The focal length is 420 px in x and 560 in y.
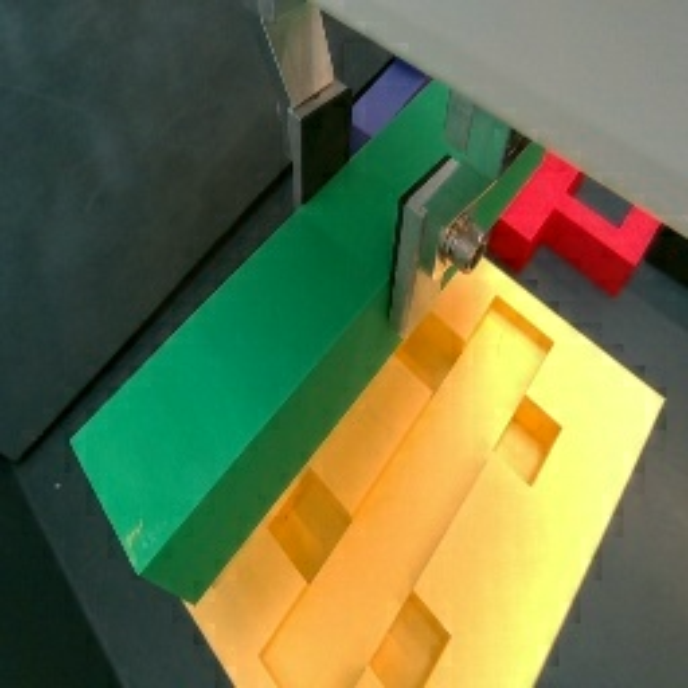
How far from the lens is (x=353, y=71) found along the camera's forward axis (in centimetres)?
41.0

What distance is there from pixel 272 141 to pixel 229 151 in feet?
0.14

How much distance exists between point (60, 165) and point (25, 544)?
192 mm

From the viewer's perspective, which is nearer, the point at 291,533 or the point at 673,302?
the point at 291,533

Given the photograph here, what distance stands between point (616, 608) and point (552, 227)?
201 millimetres

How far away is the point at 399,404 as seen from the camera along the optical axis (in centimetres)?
24.0

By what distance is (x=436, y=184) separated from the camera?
4.33 inches

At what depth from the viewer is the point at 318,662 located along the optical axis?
0.20 metres

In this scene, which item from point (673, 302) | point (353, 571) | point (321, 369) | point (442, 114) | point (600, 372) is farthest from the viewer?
point (673, 302)

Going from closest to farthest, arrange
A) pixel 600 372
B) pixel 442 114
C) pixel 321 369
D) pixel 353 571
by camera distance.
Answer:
pixel 321 369 → pixel 442 114 → pixel 353 571 → pixel 600 372

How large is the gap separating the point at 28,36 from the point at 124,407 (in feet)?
0.93

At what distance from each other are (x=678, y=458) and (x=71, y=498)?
0.40m

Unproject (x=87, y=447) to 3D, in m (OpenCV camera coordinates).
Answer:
(-0.063, 0.019, 0.107)

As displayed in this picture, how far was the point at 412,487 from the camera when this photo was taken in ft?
0.76

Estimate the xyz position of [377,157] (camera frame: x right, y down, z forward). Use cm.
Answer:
(1.5, -5.0, 14.8)

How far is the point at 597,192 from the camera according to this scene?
0.35 metres

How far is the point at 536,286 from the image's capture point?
32.3 centimetres

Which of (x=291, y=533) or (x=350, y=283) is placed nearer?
(x=350, y=283)

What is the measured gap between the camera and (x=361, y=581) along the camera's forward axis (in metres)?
0.21

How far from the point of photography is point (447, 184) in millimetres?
110

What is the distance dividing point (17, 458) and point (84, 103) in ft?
0.64

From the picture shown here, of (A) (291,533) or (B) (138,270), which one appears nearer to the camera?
(A) (291,533)

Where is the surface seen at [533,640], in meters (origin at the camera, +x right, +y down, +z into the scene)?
(0.091, 0.101, 0.191)
